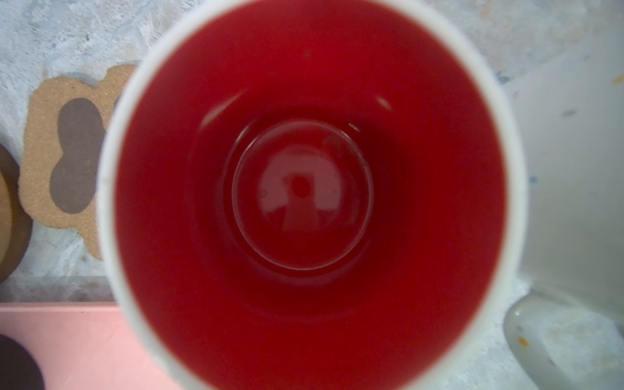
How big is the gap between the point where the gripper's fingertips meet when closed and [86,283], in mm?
150

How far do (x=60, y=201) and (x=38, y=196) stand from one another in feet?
0.049

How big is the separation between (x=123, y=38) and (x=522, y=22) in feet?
0.828

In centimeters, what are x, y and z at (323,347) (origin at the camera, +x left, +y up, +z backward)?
(-0.8, -3.8, -5.9)

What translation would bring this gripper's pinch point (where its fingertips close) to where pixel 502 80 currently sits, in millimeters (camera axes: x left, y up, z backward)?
(-132, 118, -43)

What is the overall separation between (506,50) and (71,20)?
279 millimetres

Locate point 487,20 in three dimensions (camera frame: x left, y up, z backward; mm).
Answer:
(-120, 102, -137)

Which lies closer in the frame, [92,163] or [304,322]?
[304,322]

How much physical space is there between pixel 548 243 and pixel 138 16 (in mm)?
226

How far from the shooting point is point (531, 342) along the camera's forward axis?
89 mm

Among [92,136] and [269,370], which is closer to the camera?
[269,370]

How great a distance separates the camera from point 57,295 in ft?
0.491

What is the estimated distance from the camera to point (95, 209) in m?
0.140

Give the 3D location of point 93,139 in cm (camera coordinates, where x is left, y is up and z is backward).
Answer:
(12.7, 3.3, -13.8)

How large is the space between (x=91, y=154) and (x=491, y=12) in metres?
0.264

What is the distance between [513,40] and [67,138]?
0.286 meters

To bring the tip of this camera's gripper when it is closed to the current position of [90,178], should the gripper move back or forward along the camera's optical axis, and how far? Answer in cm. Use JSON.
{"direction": "forward", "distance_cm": 4.5}

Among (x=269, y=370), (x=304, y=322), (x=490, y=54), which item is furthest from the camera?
(x=490, y=54)

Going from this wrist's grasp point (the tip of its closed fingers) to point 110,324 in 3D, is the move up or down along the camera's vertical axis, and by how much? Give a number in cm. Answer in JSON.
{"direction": "down", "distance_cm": 3.1}

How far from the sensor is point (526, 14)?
13.6 cm

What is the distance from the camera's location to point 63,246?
148 mm

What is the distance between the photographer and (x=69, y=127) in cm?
13.8

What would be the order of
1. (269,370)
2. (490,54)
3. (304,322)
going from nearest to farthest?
1. (269,370)
2. (304,322)
3. (490,54)

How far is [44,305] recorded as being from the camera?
0.452 feet

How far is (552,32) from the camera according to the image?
136 mm

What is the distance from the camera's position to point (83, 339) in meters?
0.147

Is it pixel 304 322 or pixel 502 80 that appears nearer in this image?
pixel 304 322
